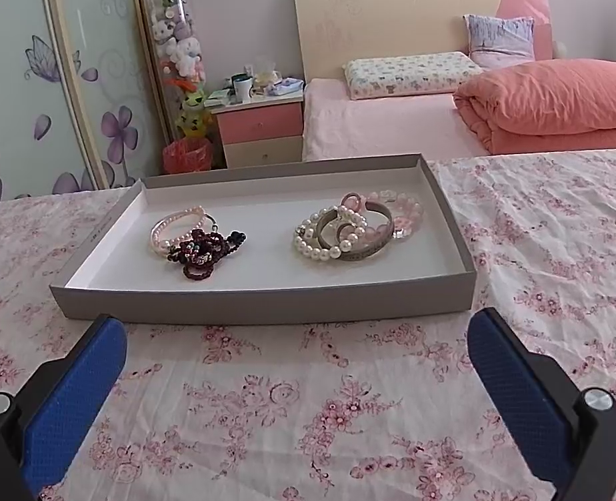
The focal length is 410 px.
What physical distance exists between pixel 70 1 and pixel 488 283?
5.983 ft

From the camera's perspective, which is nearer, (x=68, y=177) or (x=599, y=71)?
(x=599, y=71)

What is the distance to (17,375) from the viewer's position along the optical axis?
25.4 cm

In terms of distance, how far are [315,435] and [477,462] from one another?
89 mm

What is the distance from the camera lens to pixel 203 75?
2031 mm

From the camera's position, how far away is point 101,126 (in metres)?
1.61

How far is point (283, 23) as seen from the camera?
200.1 centimetres

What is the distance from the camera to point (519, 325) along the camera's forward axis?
0.25 m

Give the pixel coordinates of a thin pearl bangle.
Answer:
[175,227]

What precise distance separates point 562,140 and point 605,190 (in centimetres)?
82.6

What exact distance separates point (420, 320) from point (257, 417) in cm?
12.6

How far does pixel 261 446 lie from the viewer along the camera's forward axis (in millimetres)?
208

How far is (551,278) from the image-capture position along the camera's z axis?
0.919 feet

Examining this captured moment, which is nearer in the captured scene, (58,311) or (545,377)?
(545,377)

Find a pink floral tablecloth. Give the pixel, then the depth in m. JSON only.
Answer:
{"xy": [332, 431], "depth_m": 0.213}

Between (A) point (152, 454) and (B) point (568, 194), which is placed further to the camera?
(B) point (568, 194)

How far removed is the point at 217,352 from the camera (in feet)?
0.89

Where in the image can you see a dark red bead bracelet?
[205,251]

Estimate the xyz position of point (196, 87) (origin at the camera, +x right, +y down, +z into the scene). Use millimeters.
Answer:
(-608, -871, 2050)

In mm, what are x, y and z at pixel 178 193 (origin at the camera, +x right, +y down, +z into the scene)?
(-149, -64, 455)

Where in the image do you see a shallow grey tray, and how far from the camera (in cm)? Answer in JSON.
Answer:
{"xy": [259, 301], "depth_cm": 27.0}
